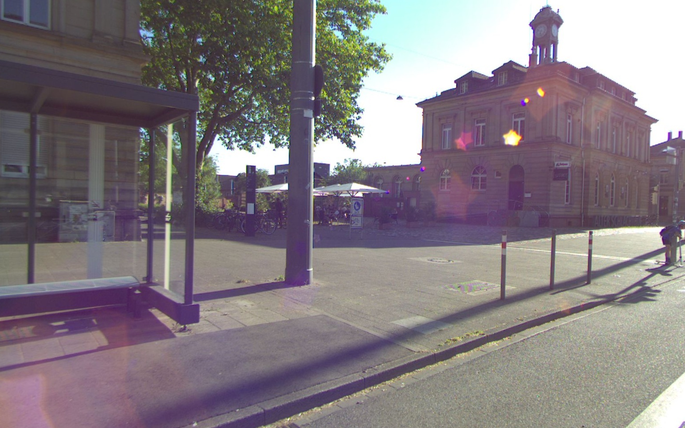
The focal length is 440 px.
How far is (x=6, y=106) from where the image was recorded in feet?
16.1

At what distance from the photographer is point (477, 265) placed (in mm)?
11032

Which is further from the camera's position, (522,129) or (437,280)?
(522,129)

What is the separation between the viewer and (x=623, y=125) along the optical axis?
3740cm

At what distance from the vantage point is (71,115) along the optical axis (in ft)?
17.5

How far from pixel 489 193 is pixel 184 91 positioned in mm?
32724

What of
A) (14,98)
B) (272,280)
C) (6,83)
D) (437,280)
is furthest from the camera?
(437,280)

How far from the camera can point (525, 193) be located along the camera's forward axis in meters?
32.1

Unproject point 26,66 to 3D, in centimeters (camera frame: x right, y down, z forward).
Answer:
(-265, -119, 371)

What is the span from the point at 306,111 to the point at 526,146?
28517 millimetres

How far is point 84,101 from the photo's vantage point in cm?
530

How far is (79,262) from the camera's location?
873cm

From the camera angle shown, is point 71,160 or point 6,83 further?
point 71,160

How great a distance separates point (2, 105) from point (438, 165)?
118 feet

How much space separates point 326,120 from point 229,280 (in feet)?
47.6

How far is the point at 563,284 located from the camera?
8.64 metres

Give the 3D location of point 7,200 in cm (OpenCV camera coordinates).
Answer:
(-857, -32, 1134)

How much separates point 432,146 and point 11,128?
32344 mm

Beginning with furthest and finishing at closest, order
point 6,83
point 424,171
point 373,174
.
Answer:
1. point 373,174
2. point 424,171
3. point 6,83

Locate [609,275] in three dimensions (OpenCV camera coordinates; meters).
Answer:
(6.22, 1.38, 10.21)

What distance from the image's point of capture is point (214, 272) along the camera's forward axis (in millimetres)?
8262

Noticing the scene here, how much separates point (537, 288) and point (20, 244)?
11701mm

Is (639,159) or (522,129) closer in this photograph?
(522,129)
